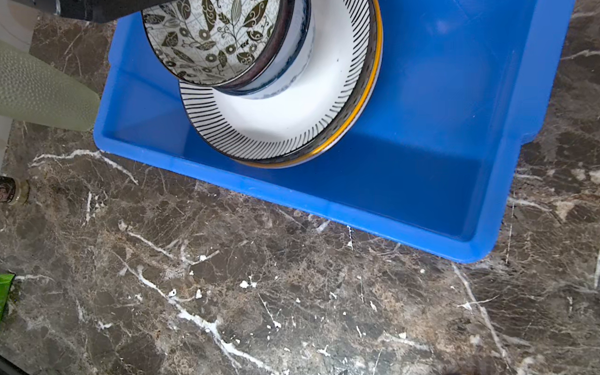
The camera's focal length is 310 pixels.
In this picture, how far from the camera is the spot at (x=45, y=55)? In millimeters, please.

roughly 582 mm

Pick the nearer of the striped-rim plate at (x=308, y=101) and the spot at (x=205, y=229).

the striped-rim plate at (x=308, y=101)

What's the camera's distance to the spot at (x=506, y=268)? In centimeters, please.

roughly 24.0 cm

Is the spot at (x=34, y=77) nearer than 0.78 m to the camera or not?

yep

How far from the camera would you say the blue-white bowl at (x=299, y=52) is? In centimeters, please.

roughly 26.5 cm

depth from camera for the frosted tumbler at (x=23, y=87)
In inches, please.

roughly 16.6 in

